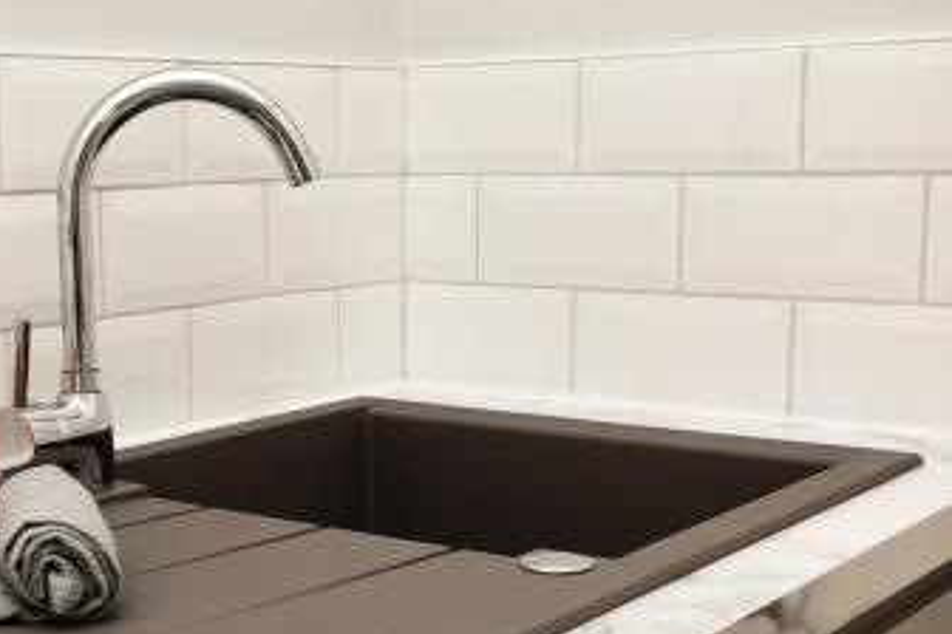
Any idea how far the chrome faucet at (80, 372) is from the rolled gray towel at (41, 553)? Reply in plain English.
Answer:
Roughly 0.34 m.
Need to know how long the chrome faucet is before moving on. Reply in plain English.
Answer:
I'd guess 0.29 m.
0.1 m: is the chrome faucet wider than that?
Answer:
Yes.
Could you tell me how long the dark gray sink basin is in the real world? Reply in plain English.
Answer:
close to 0.64 m
